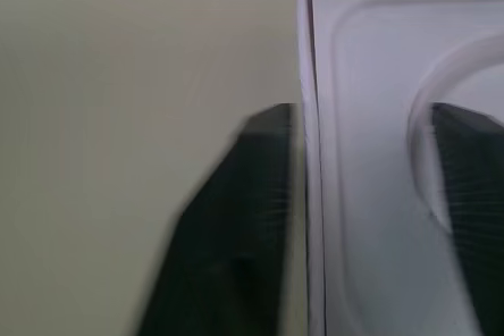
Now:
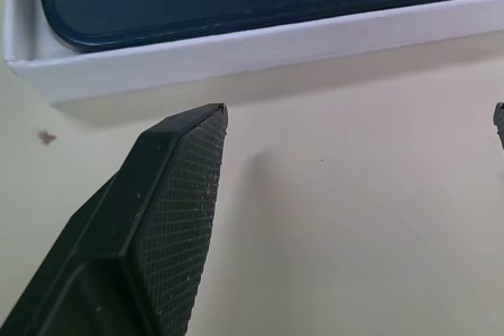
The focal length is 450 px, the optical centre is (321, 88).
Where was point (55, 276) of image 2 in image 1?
on the gripper
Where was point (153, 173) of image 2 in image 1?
on the gripper
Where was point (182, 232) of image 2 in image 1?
on the gripper
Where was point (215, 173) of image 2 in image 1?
on the gripper
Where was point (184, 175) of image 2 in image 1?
on the gripper
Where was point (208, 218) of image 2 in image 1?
on the gripper
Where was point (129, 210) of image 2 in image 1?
on the gripper
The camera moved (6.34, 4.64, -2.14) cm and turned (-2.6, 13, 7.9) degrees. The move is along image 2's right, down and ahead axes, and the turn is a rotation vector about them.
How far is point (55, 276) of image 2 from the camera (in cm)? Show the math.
In image 1: it moves with the camera, so can't triangulate
Depth ≈ 5.4 cm
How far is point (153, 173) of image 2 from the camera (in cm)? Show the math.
In image 1: it moves with the camera, so can't triangulate
Depth ≈ 6.6 cm
